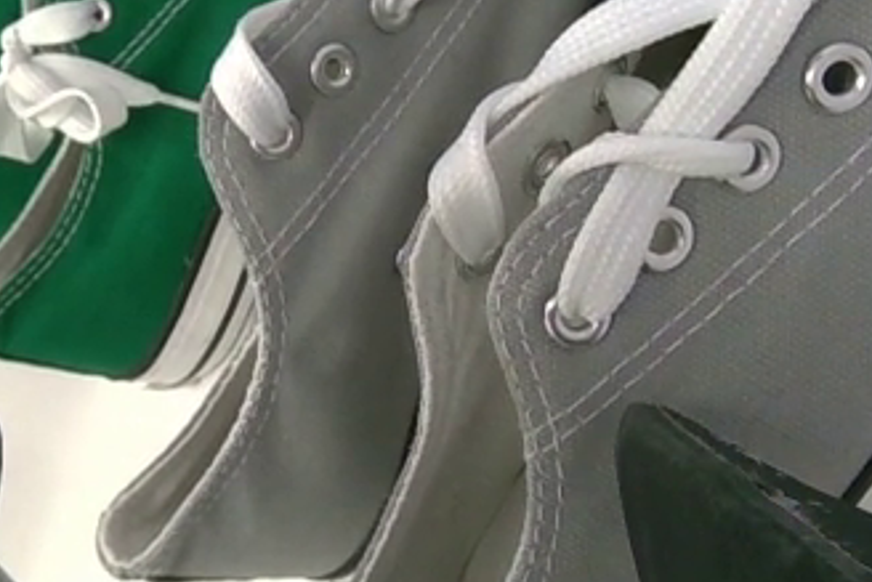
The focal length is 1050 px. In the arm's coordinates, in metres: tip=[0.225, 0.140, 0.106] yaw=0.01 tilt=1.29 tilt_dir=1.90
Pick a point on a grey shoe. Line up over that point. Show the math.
Grey shoe: at (370, 67)
Spot straight below the gripper: (448, 442)
Gap right in the picture ~ -0.012 m
Gap up in the picture ~ 0.070 m
Picture right, in the arm's axes = (cos(yaw), sin(yaw)) = (cos(0.01), sin(0.01)) = (1.000, 0.010)
Picture up, in the arm's axes = (-sin(yaw), cos(yaw)) = (-0.010, 1.000)
Move = gap right * picture right + gap up * picture up = -0.012 * (1.000, 0.010) + 0.070 * (-0.010, 1.000) = (-0.013, 0.070) m
New position = tip + move = (0.225, 0.140) + (-0.013, 0.070) = (0.212, 0.210) m
Distance to move = sqrt((-0.013)**2 + 0.070**2) = 0.071 m
Lined up before moving (within 0.02 m)? 0.071 >= 0.02, so no
